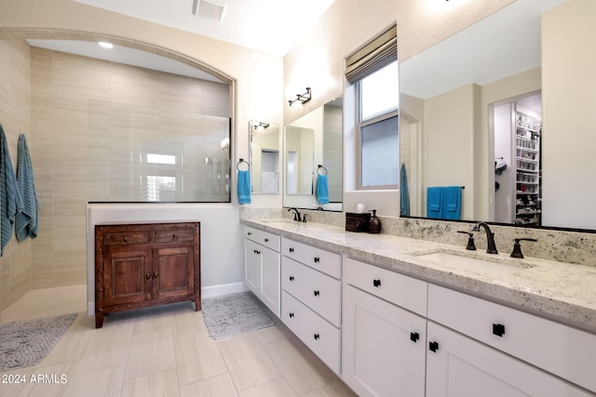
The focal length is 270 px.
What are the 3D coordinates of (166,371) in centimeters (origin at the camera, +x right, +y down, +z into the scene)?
(-85, 112, 174)

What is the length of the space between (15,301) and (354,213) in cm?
363

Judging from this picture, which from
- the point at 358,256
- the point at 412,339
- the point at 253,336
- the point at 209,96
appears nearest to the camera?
the point at 412,339

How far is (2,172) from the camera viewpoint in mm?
2490

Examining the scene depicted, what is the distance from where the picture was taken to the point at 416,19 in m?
1.71

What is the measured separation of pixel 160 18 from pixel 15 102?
1.80 m

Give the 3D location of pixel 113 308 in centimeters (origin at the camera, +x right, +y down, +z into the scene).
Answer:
(-160, 95, 232)

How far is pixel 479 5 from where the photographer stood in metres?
1.39

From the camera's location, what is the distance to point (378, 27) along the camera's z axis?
199cm

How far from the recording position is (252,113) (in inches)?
126

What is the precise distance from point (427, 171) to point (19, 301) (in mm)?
4149

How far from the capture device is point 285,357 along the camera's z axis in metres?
1.89

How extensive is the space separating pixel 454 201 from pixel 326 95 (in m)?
1.61

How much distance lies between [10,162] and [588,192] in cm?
416

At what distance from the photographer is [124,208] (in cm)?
273

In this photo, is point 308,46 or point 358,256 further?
point 308,46

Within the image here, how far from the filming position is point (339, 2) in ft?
7.79

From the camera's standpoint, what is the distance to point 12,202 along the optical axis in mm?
2568

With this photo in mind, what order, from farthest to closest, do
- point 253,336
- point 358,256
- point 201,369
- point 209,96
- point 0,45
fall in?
point 209,96, point 0,45, point 253,336, point 201,369, point 358,256

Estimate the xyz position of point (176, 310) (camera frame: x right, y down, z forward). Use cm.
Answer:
(-121, 112, 268)

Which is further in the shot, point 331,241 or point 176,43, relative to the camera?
point 176,43

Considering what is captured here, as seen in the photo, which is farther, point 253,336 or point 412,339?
point 253,336

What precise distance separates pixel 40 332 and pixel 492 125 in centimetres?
354
